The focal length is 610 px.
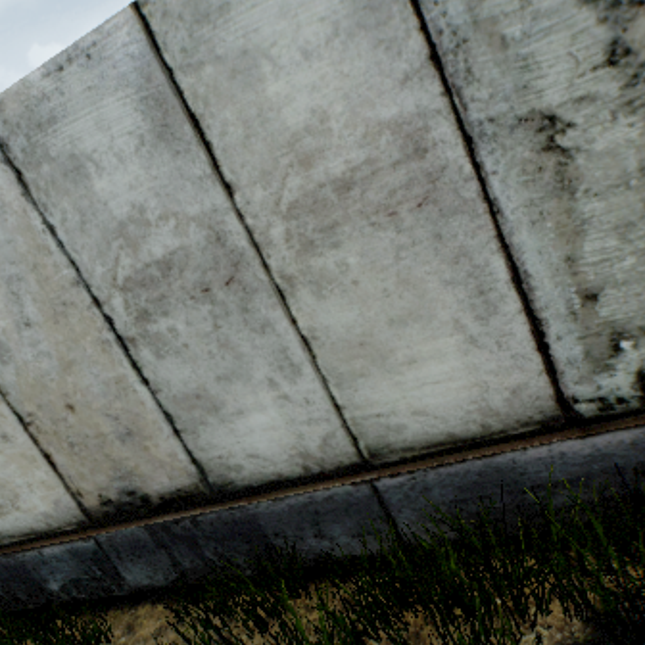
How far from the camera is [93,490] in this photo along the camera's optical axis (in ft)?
15.2

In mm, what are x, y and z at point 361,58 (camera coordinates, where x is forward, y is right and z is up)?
(2904, 176, 1231)

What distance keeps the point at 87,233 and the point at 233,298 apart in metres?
0.98

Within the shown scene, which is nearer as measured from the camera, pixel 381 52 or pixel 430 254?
pixel 381 52

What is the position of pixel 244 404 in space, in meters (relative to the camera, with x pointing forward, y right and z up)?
(3.93, -0.51, -0.53)

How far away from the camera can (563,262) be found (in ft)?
10.2

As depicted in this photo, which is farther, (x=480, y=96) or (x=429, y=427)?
(x=429, y=427)

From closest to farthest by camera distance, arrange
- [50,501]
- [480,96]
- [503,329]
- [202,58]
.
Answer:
[480,96] → [202,58] → [503,329] → [50,501]

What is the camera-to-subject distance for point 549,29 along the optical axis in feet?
8.84

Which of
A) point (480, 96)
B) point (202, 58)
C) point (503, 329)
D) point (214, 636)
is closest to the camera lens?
point (480, 96)

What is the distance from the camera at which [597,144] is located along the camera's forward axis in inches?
112

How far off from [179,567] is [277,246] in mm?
2822

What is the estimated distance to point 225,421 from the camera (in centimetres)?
403

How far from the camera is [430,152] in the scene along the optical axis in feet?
9.89

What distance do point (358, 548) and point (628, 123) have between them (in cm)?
300

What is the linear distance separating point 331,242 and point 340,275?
0.19 m

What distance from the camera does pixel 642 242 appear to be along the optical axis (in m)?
2.98

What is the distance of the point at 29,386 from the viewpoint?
4317 mm

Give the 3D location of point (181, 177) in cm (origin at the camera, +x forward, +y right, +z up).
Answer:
(336, -78, 80)

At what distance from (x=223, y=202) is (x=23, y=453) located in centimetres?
276

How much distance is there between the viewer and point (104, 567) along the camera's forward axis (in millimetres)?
4952

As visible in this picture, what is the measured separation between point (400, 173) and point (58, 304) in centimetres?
236

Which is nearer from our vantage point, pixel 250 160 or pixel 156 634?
pixel 250 160
